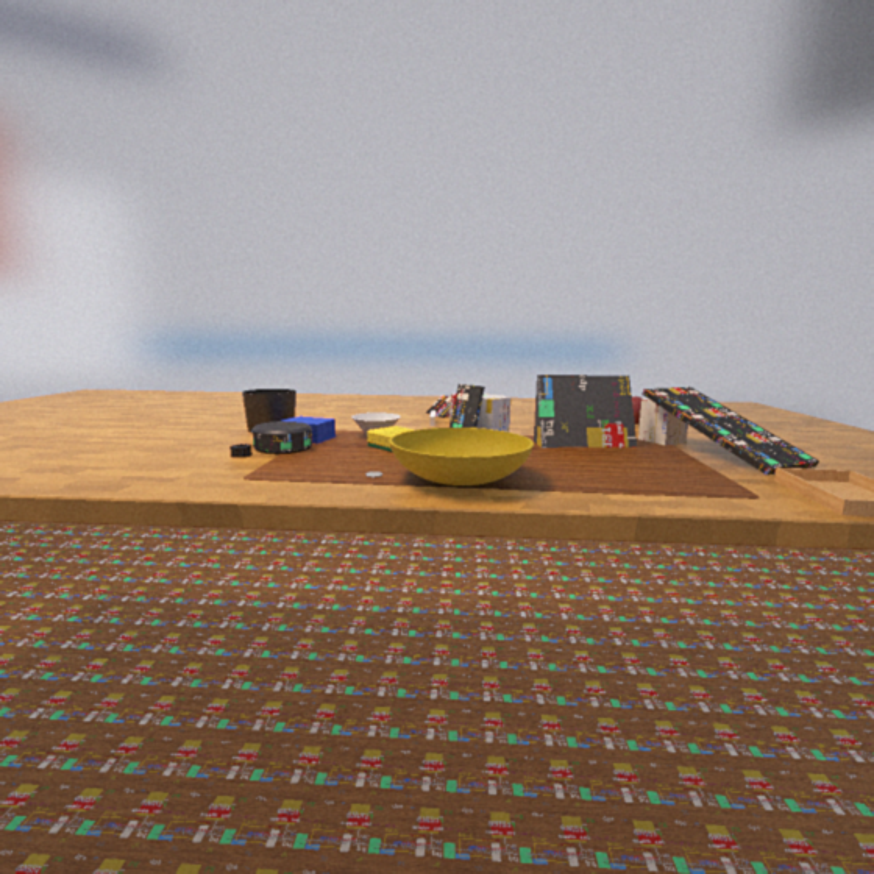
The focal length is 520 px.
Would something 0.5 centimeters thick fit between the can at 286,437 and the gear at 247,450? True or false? true
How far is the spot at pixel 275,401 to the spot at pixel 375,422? 18.2 centimeters
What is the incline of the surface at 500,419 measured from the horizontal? 90 degrees
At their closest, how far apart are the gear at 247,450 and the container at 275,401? 14.3 centimeters
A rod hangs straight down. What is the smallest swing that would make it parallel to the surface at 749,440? 70 degrees
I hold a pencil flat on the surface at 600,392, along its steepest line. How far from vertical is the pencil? 23 degrees
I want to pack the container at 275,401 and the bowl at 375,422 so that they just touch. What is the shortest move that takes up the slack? 11.4 centimeters
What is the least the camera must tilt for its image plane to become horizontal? 79 degrees
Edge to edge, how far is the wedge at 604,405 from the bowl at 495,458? 13.9 centimeters
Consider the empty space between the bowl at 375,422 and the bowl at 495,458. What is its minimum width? 15.4 centimeters
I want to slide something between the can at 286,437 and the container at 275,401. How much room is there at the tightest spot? 8.0 centimeters
